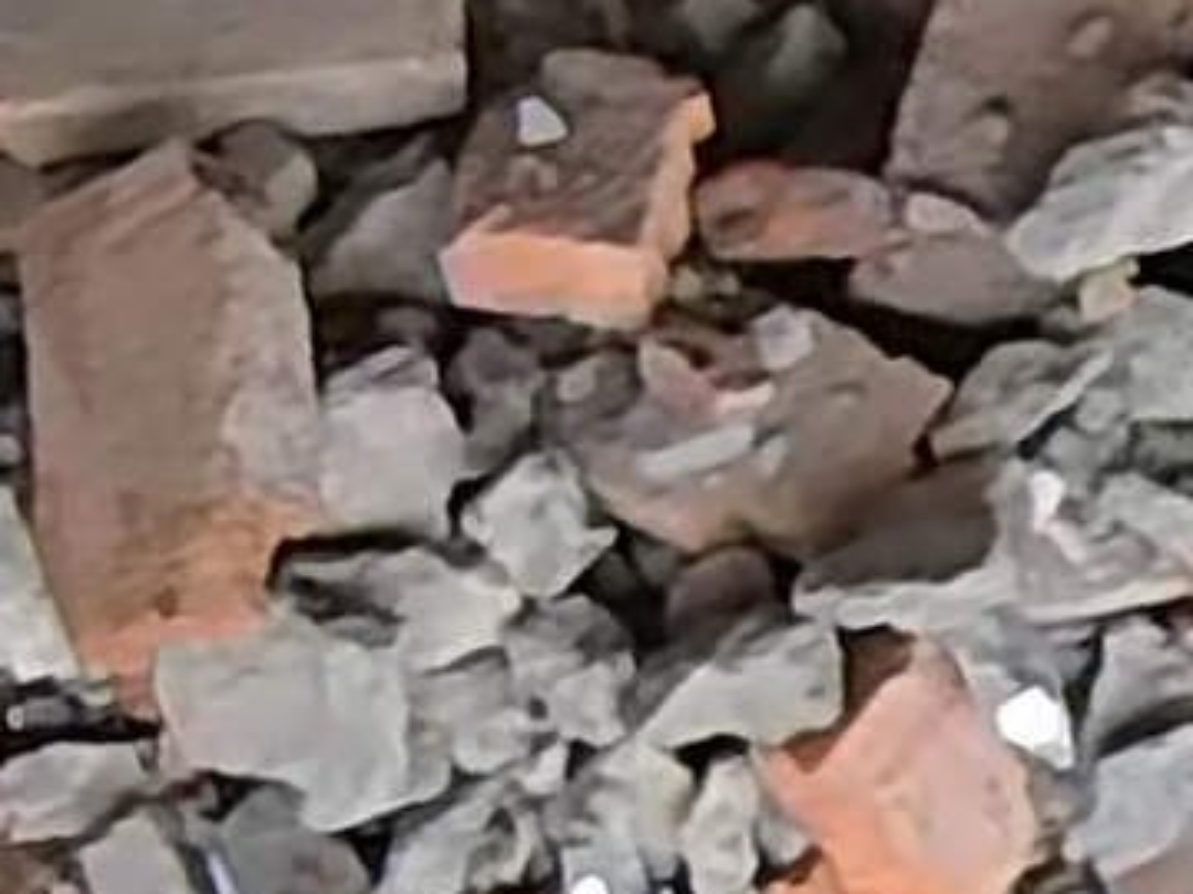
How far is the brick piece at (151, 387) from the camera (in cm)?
85.8
